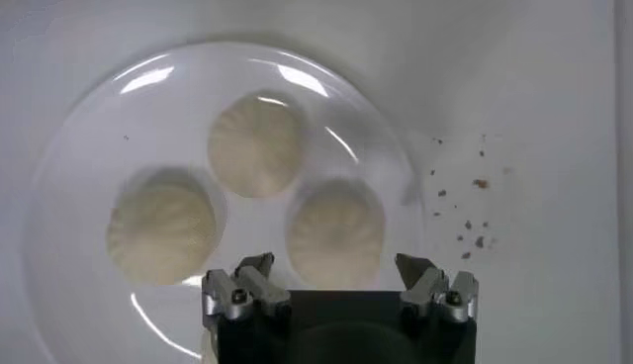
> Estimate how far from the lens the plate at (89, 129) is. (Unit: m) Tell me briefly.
The plate at (89, 129) appears at a camera distance of 0.252 metres.
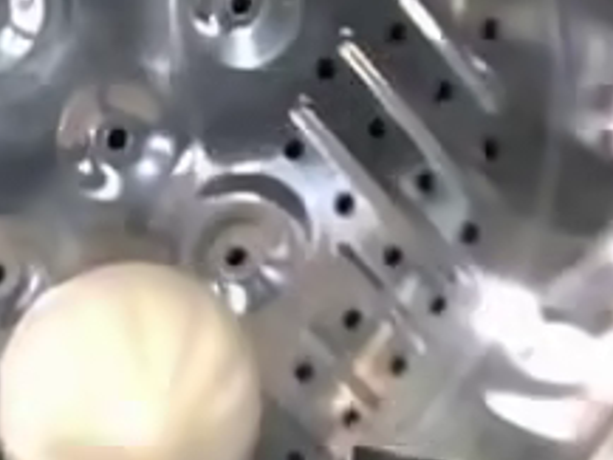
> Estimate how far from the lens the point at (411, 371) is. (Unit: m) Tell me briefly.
The point at (411, 371) appears at a camera distance of 0.317 metres.
